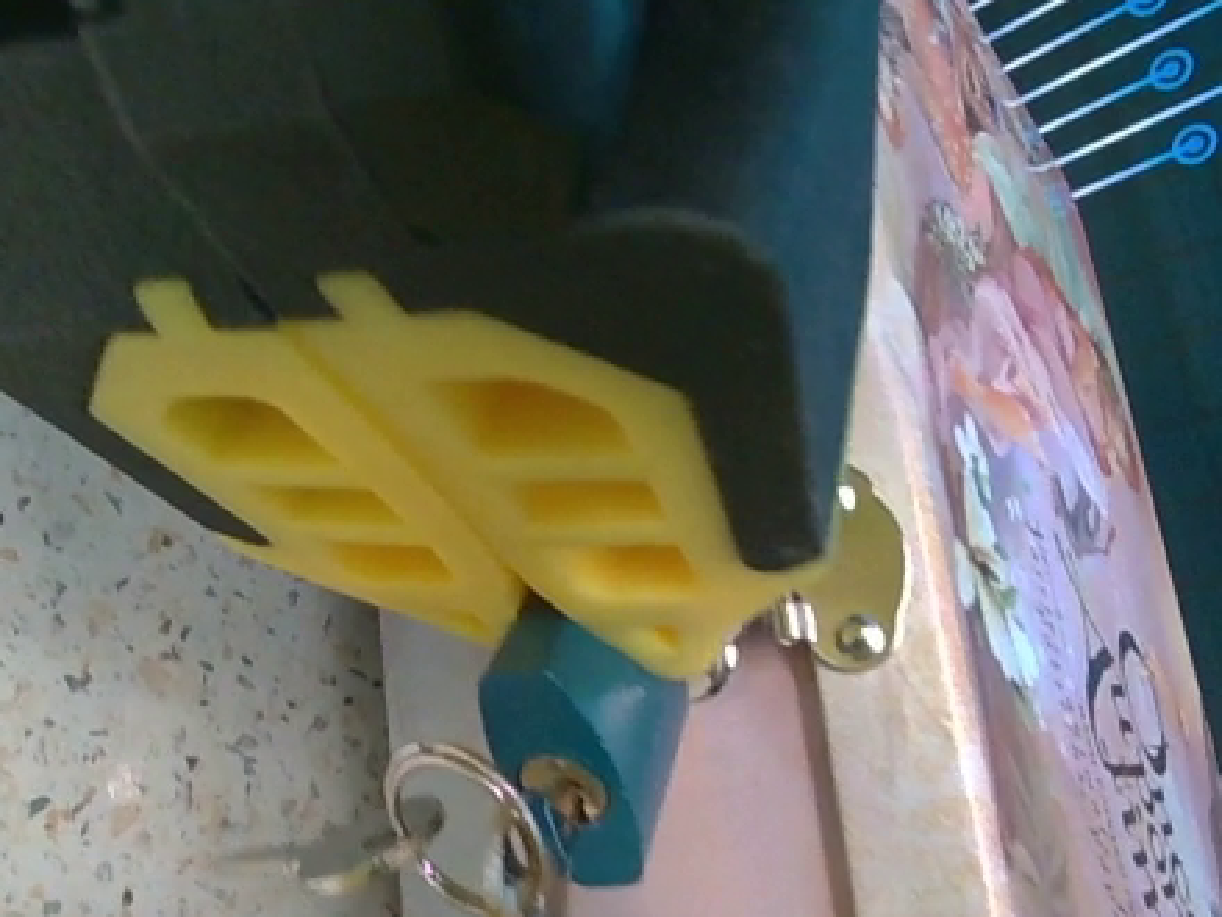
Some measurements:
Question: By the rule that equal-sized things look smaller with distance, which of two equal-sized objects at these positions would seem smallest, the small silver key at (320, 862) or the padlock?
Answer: the small silver key

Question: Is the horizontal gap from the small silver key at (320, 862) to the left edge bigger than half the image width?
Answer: no

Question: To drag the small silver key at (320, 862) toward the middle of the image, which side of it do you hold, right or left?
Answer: right

